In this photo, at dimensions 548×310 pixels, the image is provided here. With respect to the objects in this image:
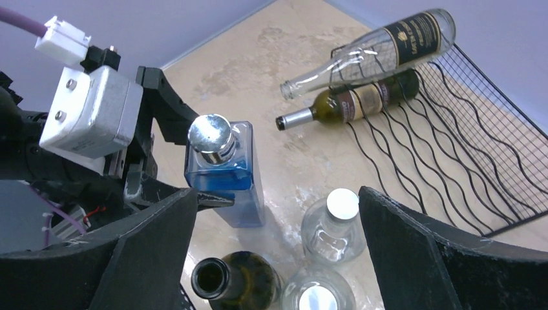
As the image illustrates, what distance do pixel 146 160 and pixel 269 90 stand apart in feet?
1.531

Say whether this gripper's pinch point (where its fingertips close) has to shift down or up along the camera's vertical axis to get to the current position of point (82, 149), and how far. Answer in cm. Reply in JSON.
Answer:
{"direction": "up", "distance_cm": 3.1}

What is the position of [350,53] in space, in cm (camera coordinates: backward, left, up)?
(-46.5, -11.8, 17.4)

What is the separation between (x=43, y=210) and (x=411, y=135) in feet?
2.517

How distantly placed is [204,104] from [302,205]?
338 millimetres

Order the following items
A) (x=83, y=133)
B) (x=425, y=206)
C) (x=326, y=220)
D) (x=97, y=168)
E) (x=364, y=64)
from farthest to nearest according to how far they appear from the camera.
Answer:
1. (x=425, y=206)
2. (x=364, y=64)
3. (x=326, y=220)
4. (x=97, y=168)
5. (x=83, y=133)

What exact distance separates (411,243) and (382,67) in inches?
16.58

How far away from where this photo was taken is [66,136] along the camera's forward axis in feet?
0.476

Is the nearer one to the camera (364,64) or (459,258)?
(459,258)

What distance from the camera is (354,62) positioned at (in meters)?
0.462

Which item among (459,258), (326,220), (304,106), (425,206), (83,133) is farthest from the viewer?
(304,106)

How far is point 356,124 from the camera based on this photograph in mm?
594

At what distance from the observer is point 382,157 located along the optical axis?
556 mm

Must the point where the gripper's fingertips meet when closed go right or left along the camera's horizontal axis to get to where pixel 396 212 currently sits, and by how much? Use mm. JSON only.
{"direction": "right", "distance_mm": 50}

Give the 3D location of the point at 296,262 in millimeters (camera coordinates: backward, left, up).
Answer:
(-482, -30, -178)

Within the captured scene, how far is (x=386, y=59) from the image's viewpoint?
0.454 m

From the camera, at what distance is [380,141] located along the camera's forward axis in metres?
0.571

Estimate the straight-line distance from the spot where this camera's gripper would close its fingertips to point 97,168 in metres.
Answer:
0.126

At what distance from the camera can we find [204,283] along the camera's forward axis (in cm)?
20.9

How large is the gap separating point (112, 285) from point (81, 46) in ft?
0.480

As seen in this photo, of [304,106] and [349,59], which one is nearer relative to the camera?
[349,59]

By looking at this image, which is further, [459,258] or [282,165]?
[282,165]

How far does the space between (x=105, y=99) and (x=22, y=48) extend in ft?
2.080

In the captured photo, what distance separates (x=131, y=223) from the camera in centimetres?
9.1

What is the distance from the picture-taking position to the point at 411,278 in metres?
0.100

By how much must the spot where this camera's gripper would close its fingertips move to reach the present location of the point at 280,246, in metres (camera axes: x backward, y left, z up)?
(-0.350, -0.003, -0.129)

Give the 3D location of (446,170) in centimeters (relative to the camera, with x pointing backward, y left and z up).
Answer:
(-52.8, -31.6, -2.3)
